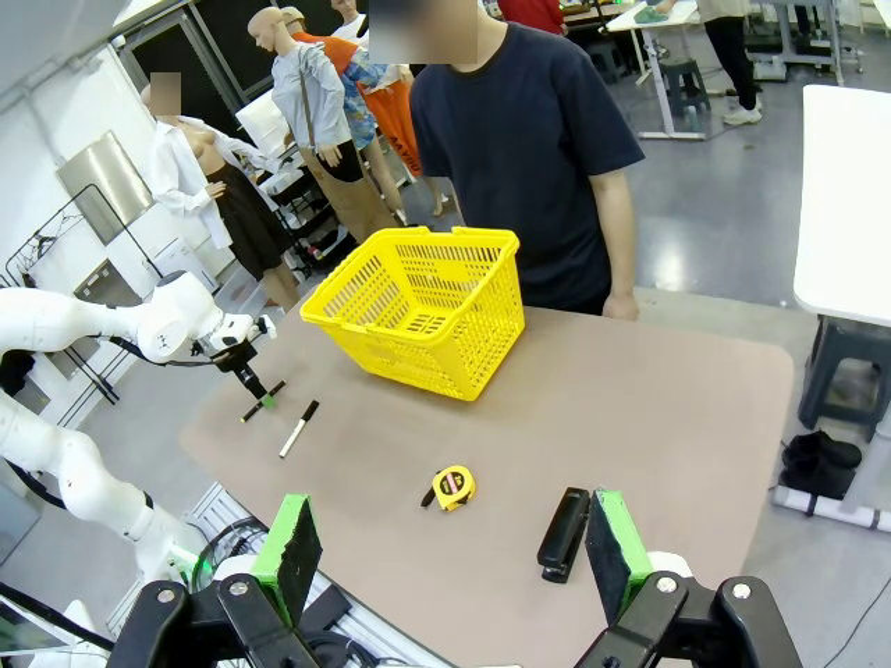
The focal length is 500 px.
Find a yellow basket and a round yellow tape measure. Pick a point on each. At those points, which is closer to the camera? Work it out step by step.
Yellow basket: pixel (422, 306), depth ≈ 106.0 cm
Round yellow tape measure: pixel (453, 487), depth ≈ 70.5 cm
Compare the depths: 70.5 < 106.0
Closer: round yellow tape measure
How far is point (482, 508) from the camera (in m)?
0.681
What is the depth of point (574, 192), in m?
0.909
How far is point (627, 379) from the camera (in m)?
0.736
